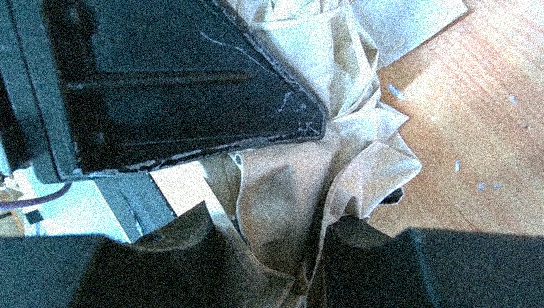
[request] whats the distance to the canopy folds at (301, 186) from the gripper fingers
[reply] Right now, the canopy folds at (301, 186) is 5.5 cm from the gripper tips.
